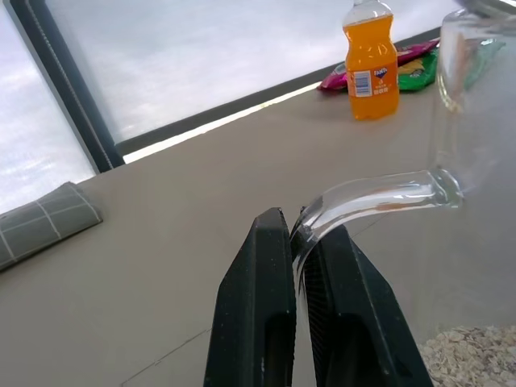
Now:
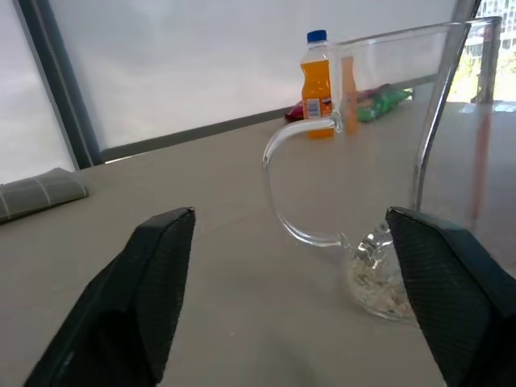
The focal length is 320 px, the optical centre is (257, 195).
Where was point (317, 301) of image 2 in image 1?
out of view
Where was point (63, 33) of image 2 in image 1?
[54, 12]
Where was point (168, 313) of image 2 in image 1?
on the gripper
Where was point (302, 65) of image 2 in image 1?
[345, 28]
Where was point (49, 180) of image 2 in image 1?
[55, 205]
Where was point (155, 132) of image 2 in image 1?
[171, 117]
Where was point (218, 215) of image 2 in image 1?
hidden
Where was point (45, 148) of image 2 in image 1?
[56, 148]
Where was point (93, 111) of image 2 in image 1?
[101, 101]
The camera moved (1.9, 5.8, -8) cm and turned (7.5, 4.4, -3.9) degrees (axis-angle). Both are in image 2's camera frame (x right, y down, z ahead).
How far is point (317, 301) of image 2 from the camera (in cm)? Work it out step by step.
Match in image 1: out of view, so can't triangulate
Depth ≈ 16.4 cm
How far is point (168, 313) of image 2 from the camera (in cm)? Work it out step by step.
Match in image 1: it moves with the camera, so can't triangulate
Depth ≈ 7.4 cm
